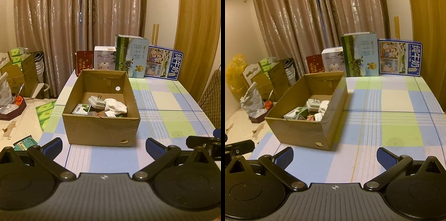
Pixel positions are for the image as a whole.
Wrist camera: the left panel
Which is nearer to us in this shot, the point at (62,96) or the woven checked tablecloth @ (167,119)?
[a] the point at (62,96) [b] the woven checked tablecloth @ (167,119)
[b] the woven checked tablecloth @ (167,119)

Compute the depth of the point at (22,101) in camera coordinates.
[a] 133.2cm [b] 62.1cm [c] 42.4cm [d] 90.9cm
[d] 90.9cm

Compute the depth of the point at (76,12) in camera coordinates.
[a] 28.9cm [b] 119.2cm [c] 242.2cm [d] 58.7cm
[b] 119.2cm

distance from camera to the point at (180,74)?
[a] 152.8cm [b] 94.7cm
[b] 94.7cm

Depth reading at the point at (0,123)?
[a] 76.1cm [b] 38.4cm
[a] 76.1cm

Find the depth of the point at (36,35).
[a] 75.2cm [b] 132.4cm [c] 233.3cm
[b] 132.4cm

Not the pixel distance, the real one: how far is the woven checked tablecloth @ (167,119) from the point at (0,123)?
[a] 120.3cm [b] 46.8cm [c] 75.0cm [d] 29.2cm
[a] 120.3cm

